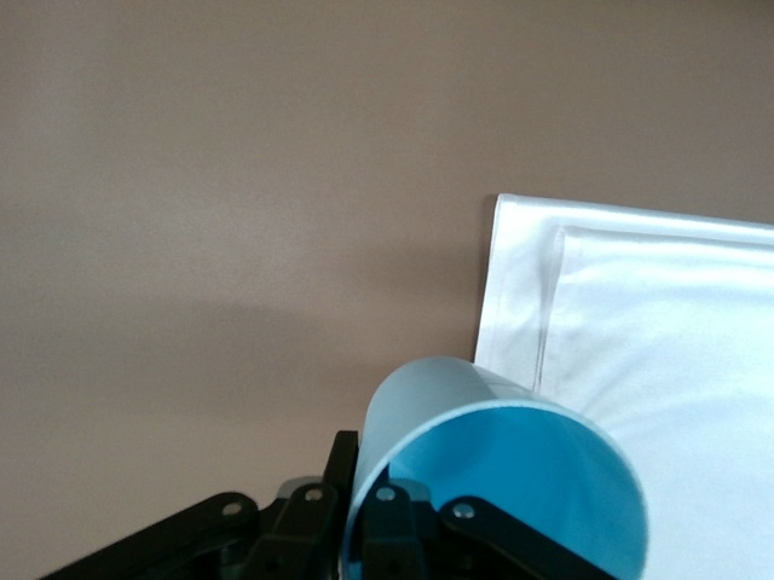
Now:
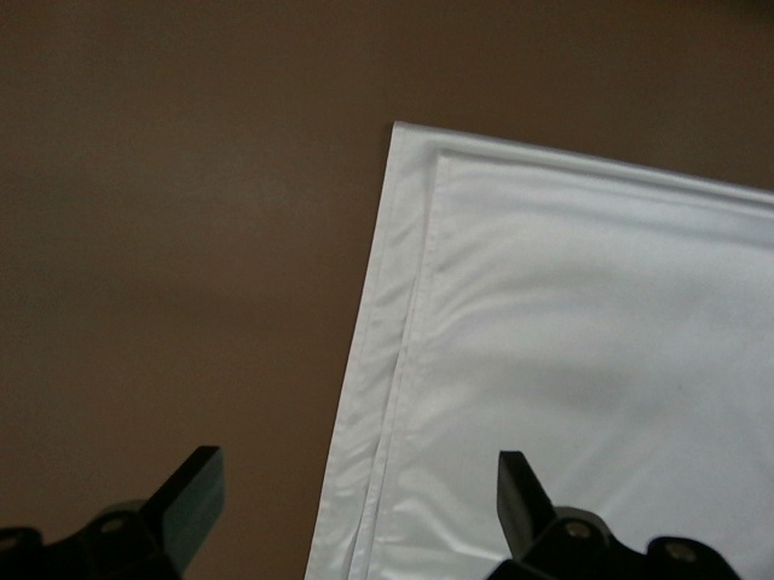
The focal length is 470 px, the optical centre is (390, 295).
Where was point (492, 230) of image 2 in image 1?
[635, 323]
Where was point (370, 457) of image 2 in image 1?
out of view
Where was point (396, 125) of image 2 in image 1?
[501, 198]
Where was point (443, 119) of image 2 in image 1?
[563, 185]
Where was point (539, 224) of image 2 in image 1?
[694, 310]
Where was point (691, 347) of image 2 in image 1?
out of view
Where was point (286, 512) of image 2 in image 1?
out of view
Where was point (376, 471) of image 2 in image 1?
out of view
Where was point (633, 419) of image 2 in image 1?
out of view
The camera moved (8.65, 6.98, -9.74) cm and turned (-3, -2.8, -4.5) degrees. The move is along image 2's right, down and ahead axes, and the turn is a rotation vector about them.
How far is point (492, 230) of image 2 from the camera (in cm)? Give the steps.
In image 1: (635, 323)
Lens distortion: small
With the camera's turn undone = (635, 323) rotated by (3, 2.8, 4.5) degrees = (662, 319)
Shift in x = 662 - 492 = 170 px
Pixels from centre = 662 - 390 = 272 px
Depth = (focal length × move right - pixels from centre × move ahead) / shift = (470 × 8.65 - 272 × (-9.74)) / 170 = (4065.5 - (-2649.28)) / 170 = 6714.78 / 170 = 39.5 cm
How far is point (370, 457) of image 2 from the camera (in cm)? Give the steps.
In image 1: out of view, so can't triangulate
Depth by eye ≈ 42.4 cm
